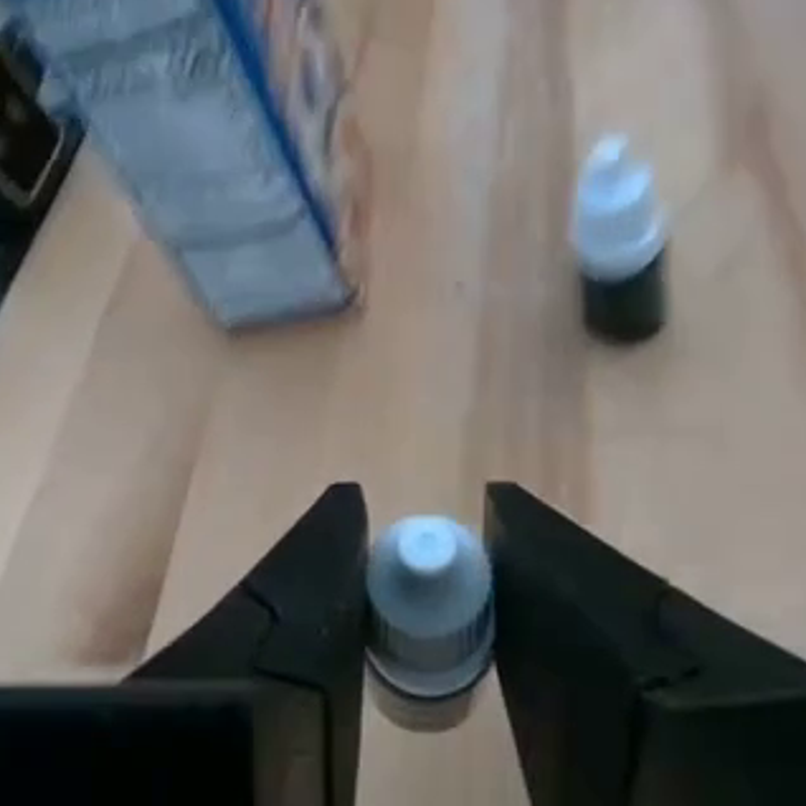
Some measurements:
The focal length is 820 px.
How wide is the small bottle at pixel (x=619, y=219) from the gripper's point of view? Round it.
2 cm

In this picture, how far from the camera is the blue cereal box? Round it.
15 cm

